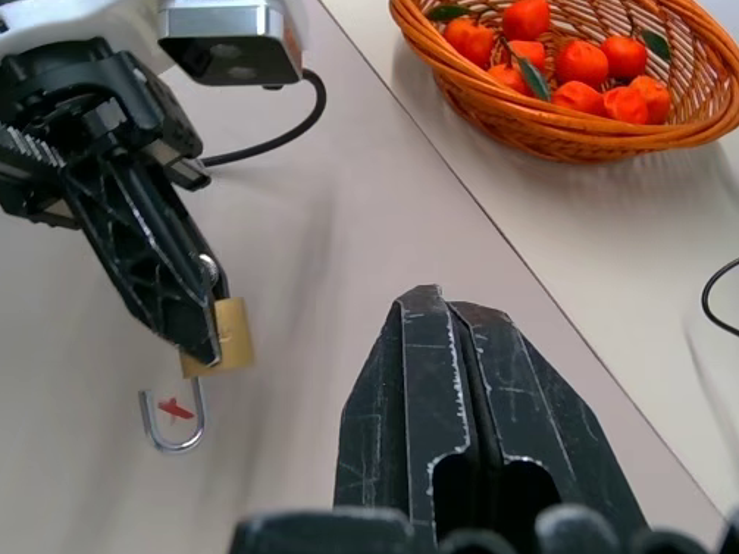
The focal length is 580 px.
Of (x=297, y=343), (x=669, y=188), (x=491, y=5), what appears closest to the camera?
(x=297, y=343)

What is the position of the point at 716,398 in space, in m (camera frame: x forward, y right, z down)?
(0.321, 0.198, 0.070)

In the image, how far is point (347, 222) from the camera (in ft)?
1.14

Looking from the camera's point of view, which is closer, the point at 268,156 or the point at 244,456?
the point at 244,456

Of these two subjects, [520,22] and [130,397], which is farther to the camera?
[520,22]

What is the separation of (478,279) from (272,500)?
169 mm

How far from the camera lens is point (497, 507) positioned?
6.2 cm

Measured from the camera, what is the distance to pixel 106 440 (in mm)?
247

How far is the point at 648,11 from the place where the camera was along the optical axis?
19.25 inches

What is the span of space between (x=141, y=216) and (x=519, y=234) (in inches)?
9.92

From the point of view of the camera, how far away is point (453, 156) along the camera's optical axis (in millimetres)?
401

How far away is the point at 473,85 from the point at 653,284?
6.69 inches

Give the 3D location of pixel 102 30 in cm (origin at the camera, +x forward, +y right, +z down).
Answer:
(18.2, -8.0, -7.5)

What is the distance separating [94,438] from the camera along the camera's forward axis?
9.69 inches

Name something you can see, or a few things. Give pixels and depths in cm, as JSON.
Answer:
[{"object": "brass padlock", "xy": [231, 337], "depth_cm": 19.0}]

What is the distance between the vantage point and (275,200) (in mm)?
347

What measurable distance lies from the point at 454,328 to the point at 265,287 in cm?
24.2

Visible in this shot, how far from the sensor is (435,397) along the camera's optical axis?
0.215 feet
